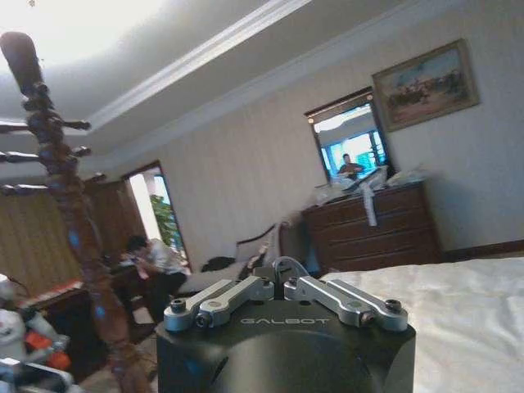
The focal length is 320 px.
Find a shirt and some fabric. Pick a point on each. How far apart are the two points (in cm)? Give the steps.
Shirt: pixel (162, 255), depth ≈ 384.3 cm
Fabric: pixel (464, 306), depth ≈ 105.2 cm
Gap across the image ≈ 185.6 cm
Depth gap = 384.3 - 105.2 = 279.1 cm
Distance = sqrt(gap across the image^2 + depth gap^2) = sqrt(185.6^2 + 279.1^2) = 335.2 cm
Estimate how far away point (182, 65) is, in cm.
309.0
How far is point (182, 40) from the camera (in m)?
2.744
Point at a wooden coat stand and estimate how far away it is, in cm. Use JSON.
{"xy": [55, 155], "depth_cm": 88.6}
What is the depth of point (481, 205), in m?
2.952
